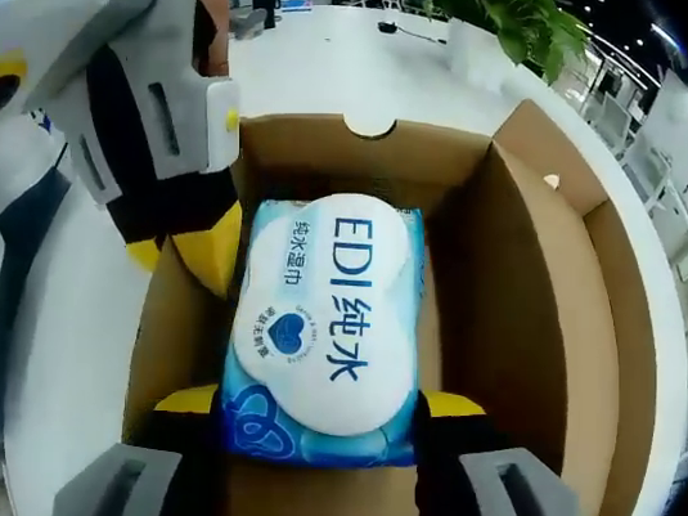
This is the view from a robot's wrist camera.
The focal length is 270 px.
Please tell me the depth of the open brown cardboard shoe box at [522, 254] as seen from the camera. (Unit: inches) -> 3.9 in
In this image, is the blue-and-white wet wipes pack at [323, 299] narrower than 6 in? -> Yes
